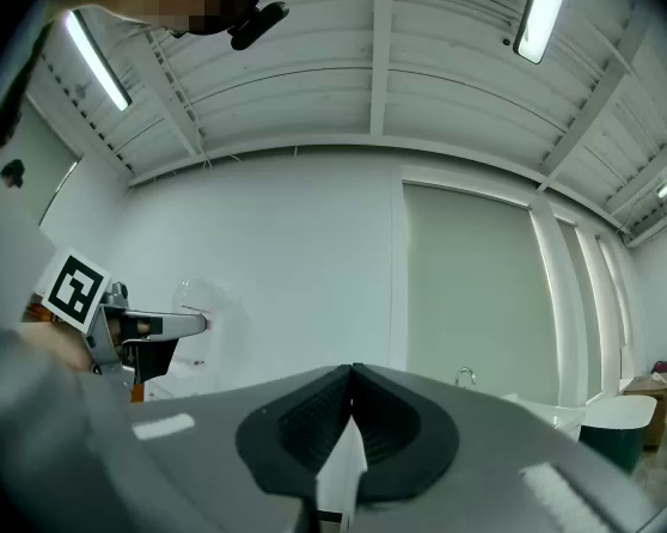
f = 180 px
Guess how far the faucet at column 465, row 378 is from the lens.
I'd say 88.7 cm.
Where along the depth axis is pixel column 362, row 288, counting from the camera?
The depth is 99.1 cm.
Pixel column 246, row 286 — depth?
Looks like 105.7 cm.
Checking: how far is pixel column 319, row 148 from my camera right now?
Roughly 153.8 cm from the viewpoint.
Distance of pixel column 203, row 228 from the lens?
Depth: 128.0 cm.
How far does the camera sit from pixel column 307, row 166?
It's roughly 144.1 cm from the lens.
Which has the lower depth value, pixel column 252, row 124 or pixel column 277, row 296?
Pixel column 277, row 296.
